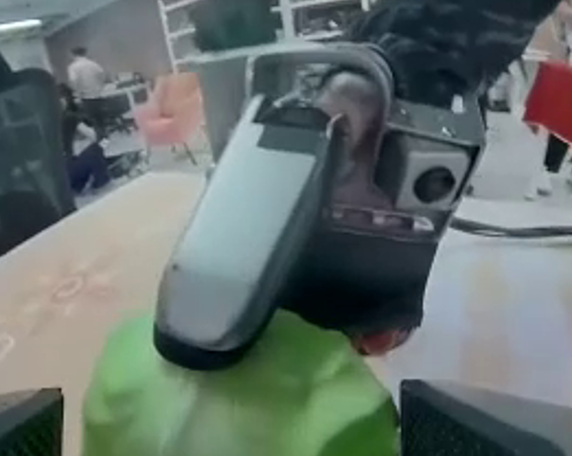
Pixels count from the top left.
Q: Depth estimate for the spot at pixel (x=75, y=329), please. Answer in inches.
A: That's 8.6 in.
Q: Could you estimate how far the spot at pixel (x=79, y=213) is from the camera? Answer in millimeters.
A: Its depth is about 412 mm.
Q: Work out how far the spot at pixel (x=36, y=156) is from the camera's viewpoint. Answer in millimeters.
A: 609 mm, roughly.
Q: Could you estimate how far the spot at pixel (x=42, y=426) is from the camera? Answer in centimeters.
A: It's roughly 5.8 cm from the lens.
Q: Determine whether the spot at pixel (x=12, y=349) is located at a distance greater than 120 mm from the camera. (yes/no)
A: Yes.
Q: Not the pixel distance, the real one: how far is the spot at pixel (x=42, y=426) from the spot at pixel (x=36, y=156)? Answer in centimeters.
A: About 77.9 cm.
